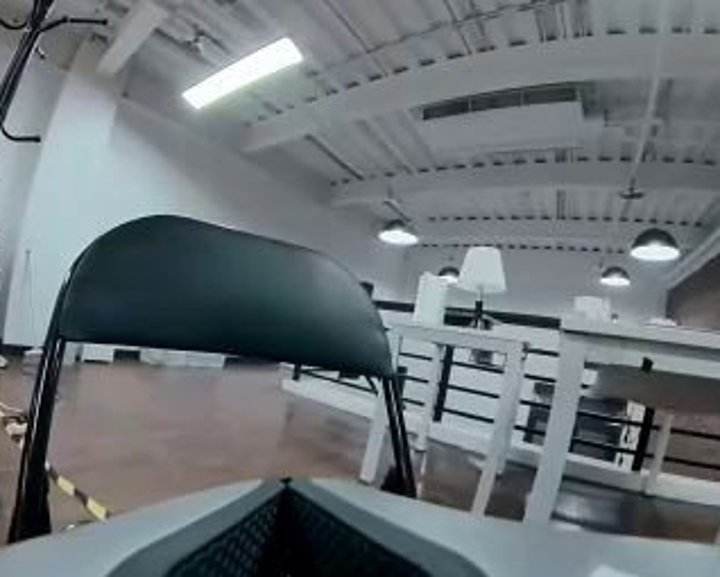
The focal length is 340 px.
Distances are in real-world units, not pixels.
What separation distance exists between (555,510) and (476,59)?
3045 millimetres

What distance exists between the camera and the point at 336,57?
274.4cm

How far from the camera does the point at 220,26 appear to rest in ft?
7.46

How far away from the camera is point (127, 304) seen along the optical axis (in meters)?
0.30

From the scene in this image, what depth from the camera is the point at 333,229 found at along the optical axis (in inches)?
205.30

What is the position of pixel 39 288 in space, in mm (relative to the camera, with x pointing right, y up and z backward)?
(-2511, 52, -1971)

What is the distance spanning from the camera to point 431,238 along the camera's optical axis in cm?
560.6

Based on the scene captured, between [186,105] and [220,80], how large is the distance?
52.38 inches

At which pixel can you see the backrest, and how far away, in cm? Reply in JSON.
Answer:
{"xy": [209, 304], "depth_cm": 36.8}

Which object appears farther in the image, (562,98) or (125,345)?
(562,98)

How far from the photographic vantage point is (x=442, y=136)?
335.1cm

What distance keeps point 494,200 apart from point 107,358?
5179 mm

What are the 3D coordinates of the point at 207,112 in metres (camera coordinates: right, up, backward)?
(-1.616, 2.032, -3.370)

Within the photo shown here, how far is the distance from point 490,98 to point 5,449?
398.8cm

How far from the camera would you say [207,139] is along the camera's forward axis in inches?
133.85

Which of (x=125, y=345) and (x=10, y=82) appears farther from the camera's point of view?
(x=10, y=82)

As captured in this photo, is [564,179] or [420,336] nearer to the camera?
[420,336]

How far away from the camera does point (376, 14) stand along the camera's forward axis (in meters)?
2.27
